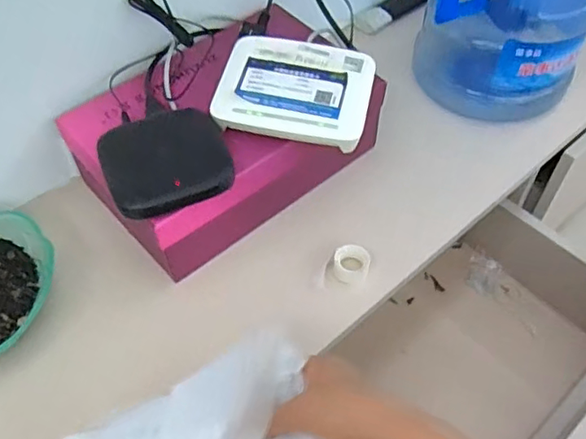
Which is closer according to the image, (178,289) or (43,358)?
(43,358)

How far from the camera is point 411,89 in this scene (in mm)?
776

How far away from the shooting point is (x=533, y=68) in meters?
0.664

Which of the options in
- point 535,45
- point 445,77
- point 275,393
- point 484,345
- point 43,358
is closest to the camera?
point 275,393

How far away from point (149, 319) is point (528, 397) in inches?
19.94

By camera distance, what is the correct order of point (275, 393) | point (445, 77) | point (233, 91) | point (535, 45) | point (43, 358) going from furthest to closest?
point (445, 77)
point (535, 45)
point (233, 91)
point (43, 358)
point (275, 393)

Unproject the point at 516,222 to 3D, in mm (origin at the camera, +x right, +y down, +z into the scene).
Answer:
(345, 4, 881)

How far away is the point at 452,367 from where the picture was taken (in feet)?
2.591

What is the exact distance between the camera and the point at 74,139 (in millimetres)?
580

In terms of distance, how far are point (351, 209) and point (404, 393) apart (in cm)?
26.6

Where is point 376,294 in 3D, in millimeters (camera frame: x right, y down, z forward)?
(84, 76, 577)

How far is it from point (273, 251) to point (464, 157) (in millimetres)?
269

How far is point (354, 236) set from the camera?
0.623m

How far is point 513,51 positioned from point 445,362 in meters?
0.420

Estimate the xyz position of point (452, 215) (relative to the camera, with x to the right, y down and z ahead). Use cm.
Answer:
(17.9, -0.4, 64.1)

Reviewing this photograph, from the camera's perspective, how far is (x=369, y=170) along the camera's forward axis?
67.6 centimetres

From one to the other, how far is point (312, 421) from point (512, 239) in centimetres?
58.7

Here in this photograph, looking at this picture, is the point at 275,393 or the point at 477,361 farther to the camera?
the point at 477,361

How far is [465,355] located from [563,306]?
17.0 cm

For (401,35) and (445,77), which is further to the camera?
(401,35)

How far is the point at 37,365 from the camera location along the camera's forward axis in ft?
1.666

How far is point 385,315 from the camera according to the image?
841 mm

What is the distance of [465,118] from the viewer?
753 millimetres
